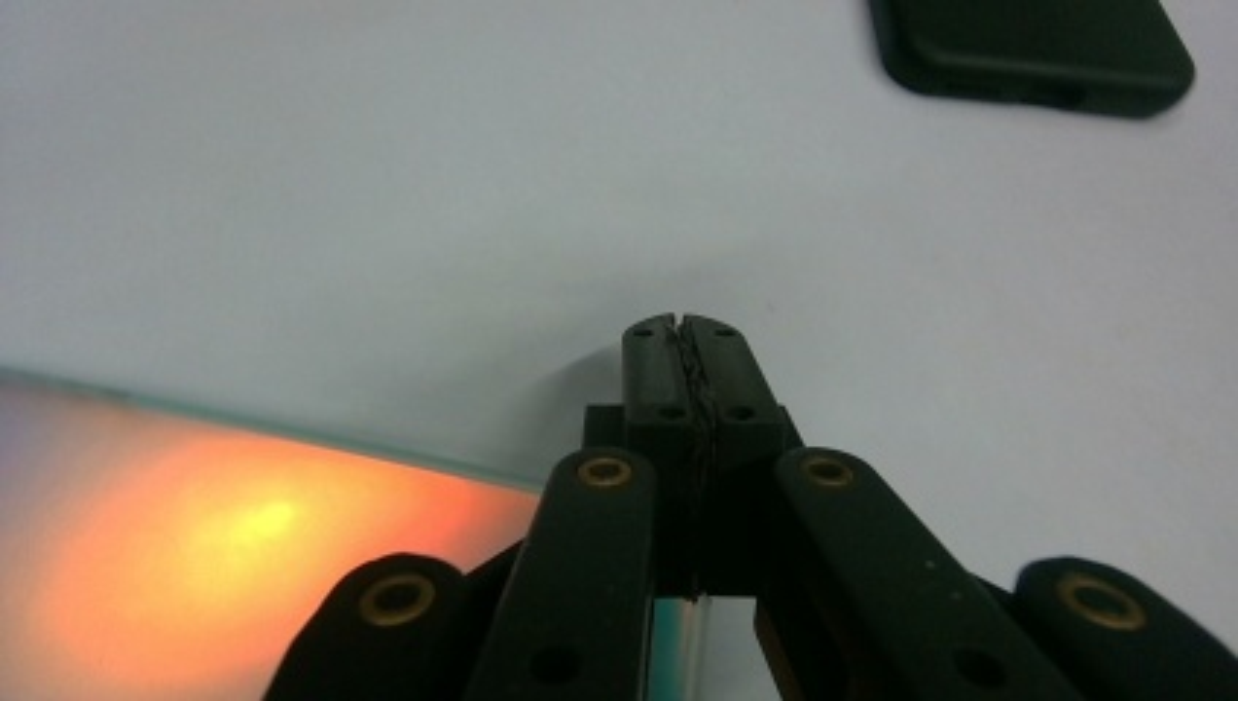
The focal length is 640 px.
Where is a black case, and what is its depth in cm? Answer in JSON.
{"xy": [1073, 54], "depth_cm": 15.4}
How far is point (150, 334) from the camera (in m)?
0.111
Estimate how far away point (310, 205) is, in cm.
12.6
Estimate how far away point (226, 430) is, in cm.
10.4
